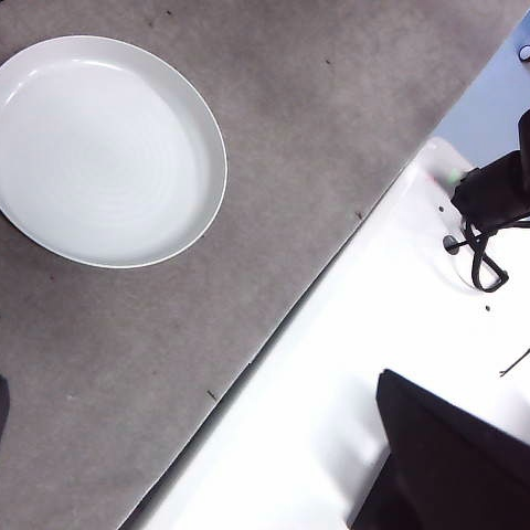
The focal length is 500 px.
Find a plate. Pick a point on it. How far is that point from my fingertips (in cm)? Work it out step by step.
Where the fingertips would meet: pixel (198, 386), depth ≈ 12.3 cm
Plate: pixel (99, 148), depth ≈ 38.2 cm
Forward = object depth - fingertip depth = 38.2 - 12.3 = 25.9 cm
Right of the fingertips ≈ -7.3 cm
Down from the fingertips ≈ -11.9 cm
Straight-line distance = √(forward² + right² + down²) = √(25.9² + (-7.3)² + (-11.9)²) = 29.4 cm
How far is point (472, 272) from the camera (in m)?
0.49
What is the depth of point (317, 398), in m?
0.39
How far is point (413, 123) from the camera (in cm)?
52.4
